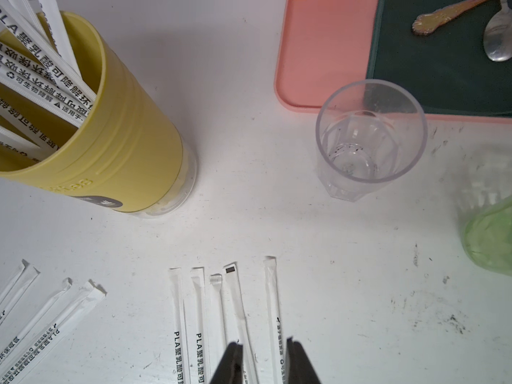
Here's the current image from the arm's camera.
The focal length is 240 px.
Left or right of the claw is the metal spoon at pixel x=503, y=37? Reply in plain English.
Easy: right.

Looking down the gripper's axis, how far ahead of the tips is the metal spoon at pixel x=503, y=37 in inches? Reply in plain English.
Something like 10.4 inches.

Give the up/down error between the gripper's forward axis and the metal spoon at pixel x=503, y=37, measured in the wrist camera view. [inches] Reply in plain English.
The metal spoon at pixel x=503, y=37 is 5.2 inches up.

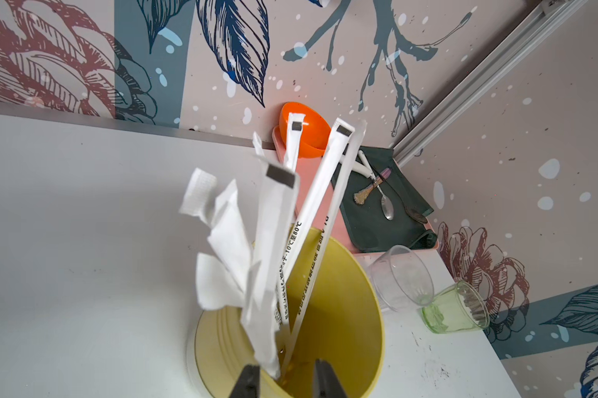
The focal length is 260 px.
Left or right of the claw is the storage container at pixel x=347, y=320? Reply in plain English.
Easy: right.

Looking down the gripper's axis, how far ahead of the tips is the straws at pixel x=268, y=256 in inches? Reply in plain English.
Something like 0.8 inches.

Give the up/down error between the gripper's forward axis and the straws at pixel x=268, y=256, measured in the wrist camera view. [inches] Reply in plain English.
The straws at pixel x=268, y=256 is 1.3 inches up.

